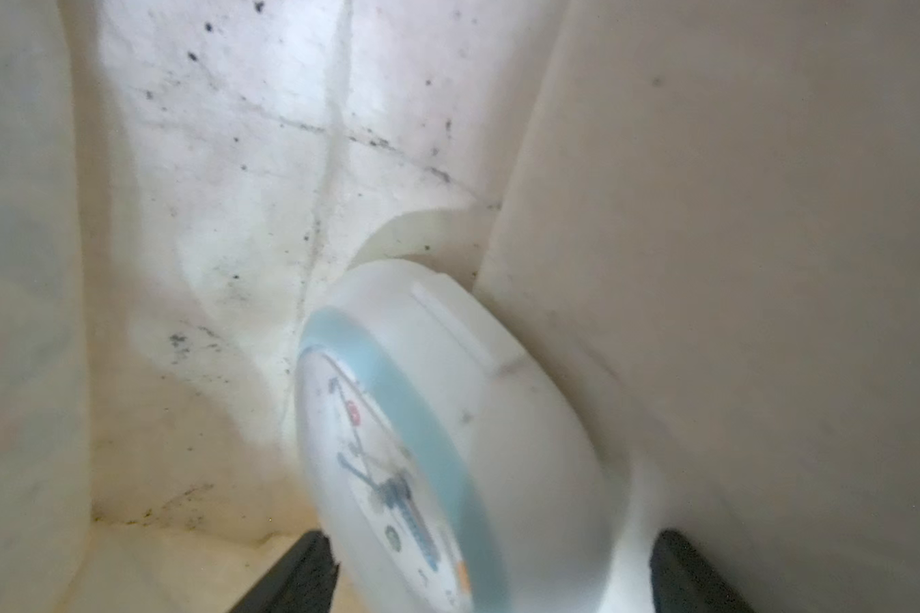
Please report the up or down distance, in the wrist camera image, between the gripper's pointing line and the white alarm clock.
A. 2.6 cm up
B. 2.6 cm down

A

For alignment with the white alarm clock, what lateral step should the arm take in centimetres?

0.9 cm left

